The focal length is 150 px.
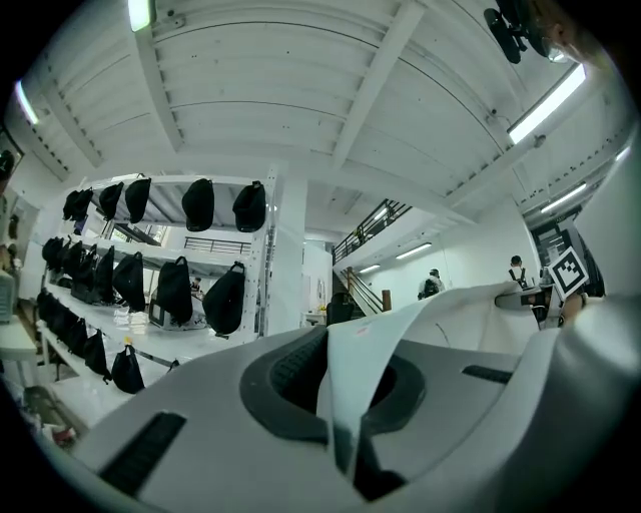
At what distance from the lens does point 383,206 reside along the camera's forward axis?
4.173m

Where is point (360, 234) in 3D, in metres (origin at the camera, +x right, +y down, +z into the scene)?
(1.284, -0.667, 5.169)

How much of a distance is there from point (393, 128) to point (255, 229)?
5.373 ft

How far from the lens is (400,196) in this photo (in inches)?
72.25

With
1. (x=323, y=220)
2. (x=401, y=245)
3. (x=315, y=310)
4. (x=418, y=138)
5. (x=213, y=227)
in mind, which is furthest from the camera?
(x=323, y=220)

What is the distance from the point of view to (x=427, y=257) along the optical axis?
3602 mm

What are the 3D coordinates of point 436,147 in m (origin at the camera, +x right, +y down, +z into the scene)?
(1.300, -1.227, 1.286)

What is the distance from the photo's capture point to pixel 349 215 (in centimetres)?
720.6

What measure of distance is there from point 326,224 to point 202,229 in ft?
21.101

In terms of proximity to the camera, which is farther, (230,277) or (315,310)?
(315,310)

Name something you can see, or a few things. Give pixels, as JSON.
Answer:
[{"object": "fabric", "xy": [351, 372]}]

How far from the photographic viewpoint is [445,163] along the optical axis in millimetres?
1463

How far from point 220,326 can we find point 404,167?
2.292m

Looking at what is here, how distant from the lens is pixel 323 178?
1.624 metres

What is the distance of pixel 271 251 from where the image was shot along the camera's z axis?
44.14 inches

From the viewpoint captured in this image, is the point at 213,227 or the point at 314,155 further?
the point at 314,155

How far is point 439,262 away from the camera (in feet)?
10.613

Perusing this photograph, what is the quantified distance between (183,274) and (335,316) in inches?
72.82
